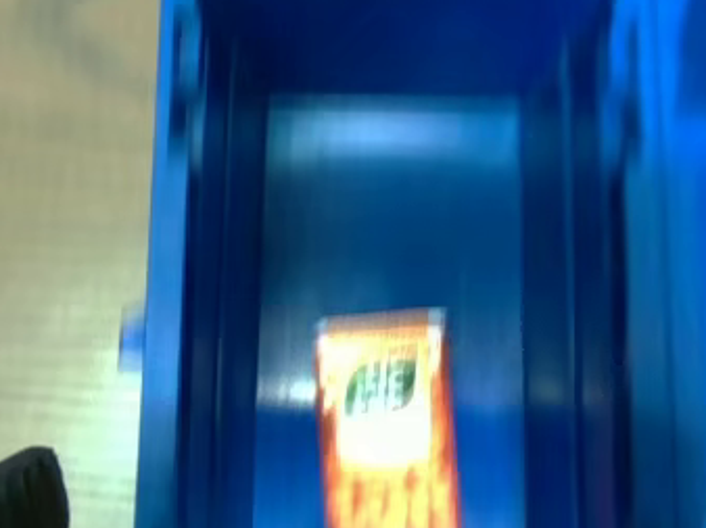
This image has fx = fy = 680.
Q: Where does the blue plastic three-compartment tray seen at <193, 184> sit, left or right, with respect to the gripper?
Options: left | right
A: left
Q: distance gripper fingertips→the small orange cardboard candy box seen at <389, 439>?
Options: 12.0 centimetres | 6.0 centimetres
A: 6.0 centimetres
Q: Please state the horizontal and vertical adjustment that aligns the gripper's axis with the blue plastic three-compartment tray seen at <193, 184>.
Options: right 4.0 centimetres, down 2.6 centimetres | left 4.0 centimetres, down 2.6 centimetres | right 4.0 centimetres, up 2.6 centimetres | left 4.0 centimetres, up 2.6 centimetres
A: left 4.0 centimetres, up 2.6 centimetres
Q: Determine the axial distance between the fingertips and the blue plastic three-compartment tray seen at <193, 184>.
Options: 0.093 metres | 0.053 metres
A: 0.053 metres
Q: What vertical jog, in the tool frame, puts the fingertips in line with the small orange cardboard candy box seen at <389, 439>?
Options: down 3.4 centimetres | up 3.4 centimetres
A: down 3.4 centimetres
